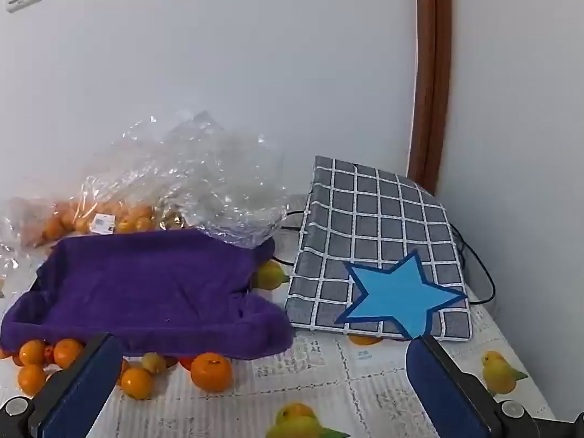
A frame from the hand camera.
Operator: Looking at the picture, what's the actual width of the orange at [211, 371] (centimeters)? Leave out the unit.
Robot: 4
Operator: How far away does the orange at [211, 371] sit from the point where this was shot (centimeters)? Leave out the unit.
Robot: 31
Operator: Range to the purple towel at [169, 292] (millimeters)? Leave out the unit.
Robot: 444
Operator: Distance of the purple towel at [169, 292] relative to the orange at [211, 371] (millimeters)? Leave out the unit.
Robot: 164
